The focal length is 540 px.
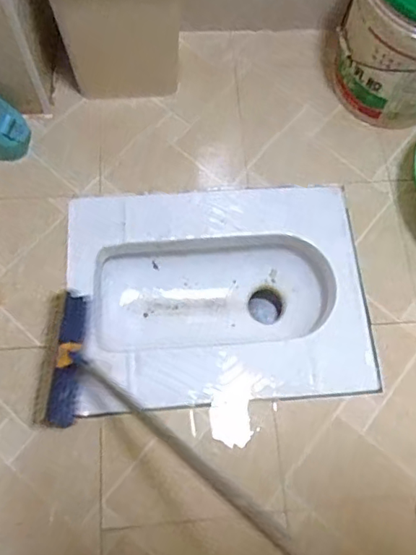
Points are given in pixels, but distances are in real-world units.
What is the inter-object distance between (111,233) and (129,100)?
11.80 inches

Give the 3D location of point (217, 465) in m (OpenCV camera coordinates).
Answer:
(0.016, 0.321, 0.945)

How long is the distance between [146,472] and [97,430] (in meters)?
0.11

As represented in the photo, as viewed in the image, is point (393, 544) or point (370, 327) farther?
point (370, 327)

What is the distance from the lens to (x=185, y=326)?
1125 millimetres

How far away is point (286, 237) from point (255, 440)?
0.39 metres

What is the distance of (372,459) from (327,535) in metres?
0.15

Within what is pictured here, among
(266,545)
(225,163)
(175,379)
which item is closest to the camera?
(266,545)

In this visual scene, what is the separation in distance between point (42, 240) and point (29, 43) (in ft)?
1.19

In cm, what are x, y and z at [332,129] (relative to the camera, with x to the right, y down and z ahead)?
(27.3, -32.4, 115.4)

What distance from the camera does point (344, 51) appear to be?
3.413 feet

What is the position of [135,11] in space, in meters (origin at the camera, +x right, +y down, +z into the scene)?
(-0.126, -0.459, 0.902)

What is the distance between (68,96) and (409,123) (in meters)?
0.74

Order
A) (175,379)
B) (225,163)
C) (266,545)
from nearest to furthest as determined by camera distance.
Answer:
(266,545), (175,379), (225,163)

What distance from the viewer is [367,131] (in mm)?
1158

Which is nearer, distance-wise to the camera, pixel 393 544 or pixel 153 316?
pixel 393 544

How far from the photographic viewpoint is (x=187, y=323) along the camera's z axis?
112.6 centimetres

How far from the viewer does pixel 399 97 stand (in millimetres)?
1021

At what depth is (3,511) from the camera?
35.07 inches

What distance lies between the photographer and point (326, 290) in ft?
3.52

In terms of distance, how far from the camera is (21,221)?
1060 millimetres

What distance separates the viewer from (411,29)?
2.809ft

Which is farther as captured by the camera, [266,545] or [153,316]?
[153,316]
